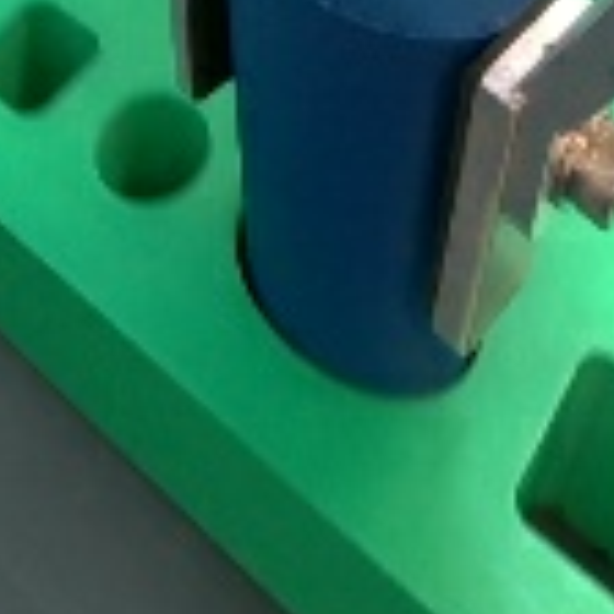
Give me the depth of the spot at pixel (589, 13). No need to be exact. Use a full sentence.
Seen from the camera, the spot at pixel (589, 13) lies at a depth of 10 centimetres.

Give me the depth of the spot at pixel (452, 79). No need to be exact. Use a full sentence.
Seen from the camera, the spot at pixel (452, 79) lies at a depth of 12 centimetres.

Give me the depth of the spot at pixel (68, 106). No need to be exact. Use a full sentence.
Seen from the camera, the spot at pixel (68, 106) lies at a depth of 20 centimetres.

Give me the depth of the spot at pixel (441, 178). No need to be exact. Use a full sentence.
Seen from the camera, the spot at pixel (441, 178) lies at a depth of 13 centimetres.

